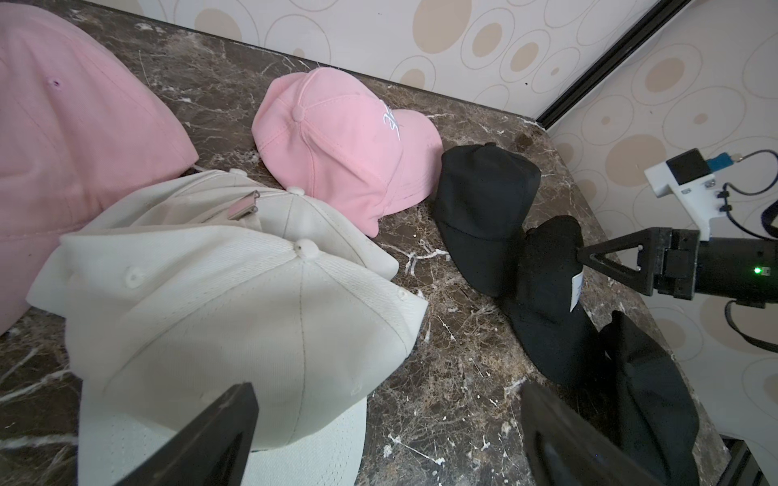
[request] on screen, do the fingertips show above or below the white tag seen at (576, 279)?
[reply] In the picture, the fingertips are below the white tag seen at (576, 279).
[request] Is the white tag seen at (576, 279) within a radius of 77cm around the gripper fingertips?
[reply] yep
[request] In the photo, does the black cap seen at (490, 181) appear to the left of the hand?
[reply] nope
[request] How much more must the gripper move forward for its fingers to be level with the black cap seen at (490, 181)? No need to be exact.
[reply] Around 0.29m to go.
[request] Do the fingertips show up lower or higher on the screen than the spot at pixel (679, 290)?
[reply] In the image, the fingertips appear lower than the spot at pixel (679, 290).
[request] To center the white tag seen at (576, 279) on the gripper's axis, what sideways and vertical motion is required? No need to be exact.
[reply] Go 0.24m to the right and 0.10m down.
